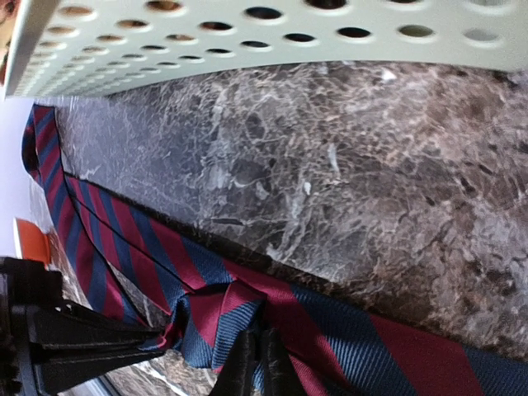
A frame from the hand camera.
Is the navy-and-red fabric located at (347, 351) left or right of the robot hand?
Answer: right
